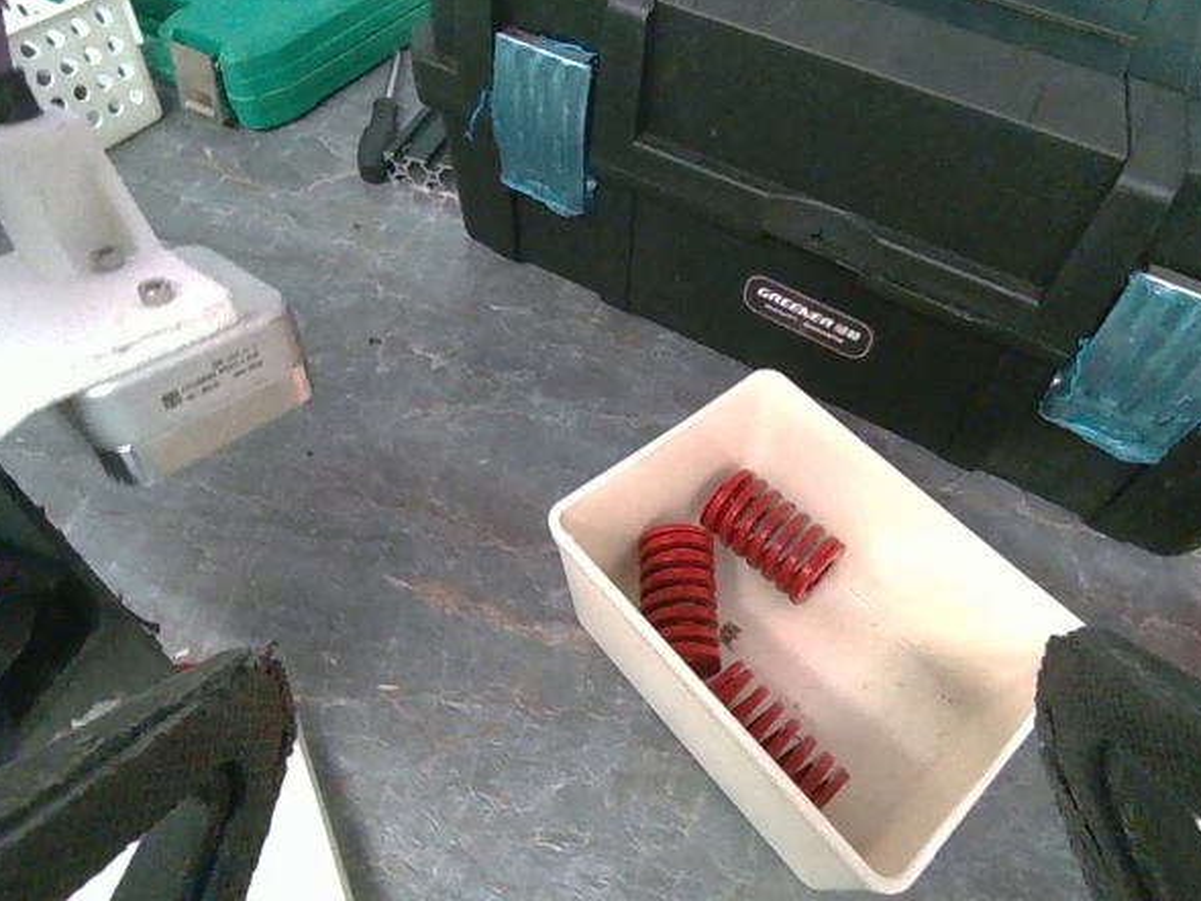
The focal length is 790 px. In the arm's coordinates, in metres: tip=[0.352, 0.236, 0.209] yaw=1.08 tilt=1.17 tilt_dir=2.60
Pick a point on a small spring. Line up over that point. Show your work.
Small spring: pixel (677, 584)
Spot straight below the gripper: below the picture
Offset right in the picture: about 0.029 m
Offset up in the picture: about 0.101 m
Picture right, in the arm's axes = (cos(yaw), sin(yaw)) = (cos(1.08), sin(1.08)) = (0.471, 0.882)
Picture up, in the arm's axes = (-sin(yaw), cos(yaw)) = (-0.882, 0.471)
Move = offset right * picture right + offset up * picture up = 0.029 * (0.471, 0.882) + 0.101 * (-0.882, 0.471) = (-0.075, 0.073) m
New position = tip + move = (0.352, 0.236) + (-0.075, 0.073) = (0.277, 0.309) m
Distance to move = sqrt((-0.075)^2 + 0.073^2) = 0.105 m
Lined up before moving (within 0.02 m)? 0.105 >= 0.02, so no
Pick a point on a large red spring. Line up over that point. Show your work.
Large red spring: pixel (755, 522)
Spot straight below the gripper: below the picture
Offset right in the picture: about 0.061 m
Offset up in the picture: about 0.130 m
Picture right, in the arm's axes = (cos(yaw), sin(yaw)) = (cos(1.08), sin(1.08)) = (0.471, 0.882)
Picture up, in the arm's axes = (-sin(yaw), cos(yaw)) = (-0.882, 0.471)
Move = offset right * picture right + offset up * picture up = 0.061 * (0.471, 0.882) + 0.130 * (-0.882, 0.471) = (-0.086, 0.115) m
New position = tip + move = (0.352, 0.236) + (-0.086, 0.115) = (0.266, 0.351) m
Distance to move = sqrt((-0.086)^2 + 0.115^2) = 0.144 m
Lined up before moving (within 0.02 m)? 0.144 >= 0.02, so no
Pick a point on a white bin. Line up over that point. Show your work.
White bin: pixel (906, 665)
Spot straight below the gripper: below the picture
Offset right in the picture: about 0.121 m
Offset up in the picture: about 0.084 m
Picture right, in the arm's axes = (cos(yaw), sin(yaw)) = (cos(1.08), sin(1.08)) = (0.471, 0.882)
Picture up, in the arm's axes = (-sin(yaw), cos(yaw)) = (-0.882, 0.471)
Move = offset right * picture right + offset up * picture up = 0.121 * (0.471, 0.882) + 0.084 * (-0.882, 0.471) = (-0.017, 0.146) m
New position = tip + move = (0.352, 0.236) + (-0.017, 0.146) = (0.335, 0.382) m
Distance to move = sqrt((-0.017)^2 + 0.146^2) = 0.147 m
Lined up before moving (within 0.02 m)? 0.147 >= 0.02, so no
